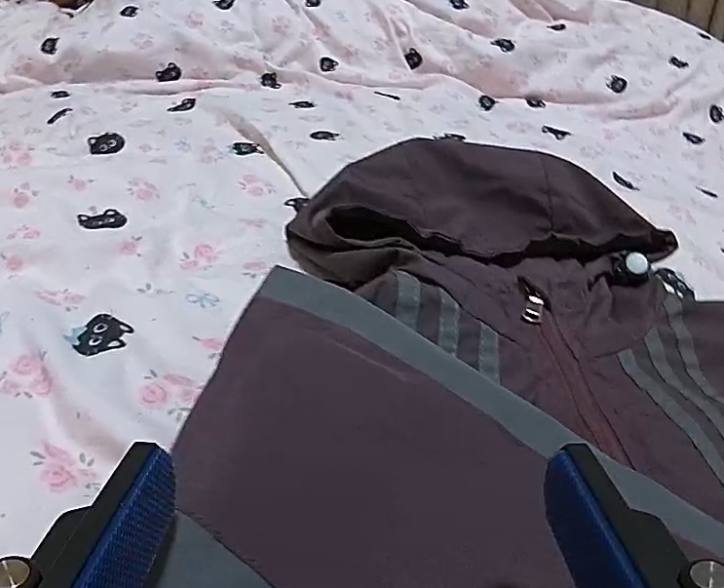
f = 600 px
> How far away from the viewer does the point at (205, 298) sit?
It's about 0.294 m away.
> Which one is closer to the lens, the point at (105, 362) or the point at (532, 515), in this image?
That would be the point at (532, 515).
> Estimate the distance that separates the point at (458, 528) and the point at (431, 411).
Around 0.044 m.
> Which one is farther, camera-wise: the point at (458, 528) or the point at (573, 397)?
The point at (573, 397).
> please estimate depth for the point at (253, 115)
The depth is 0.583 m.
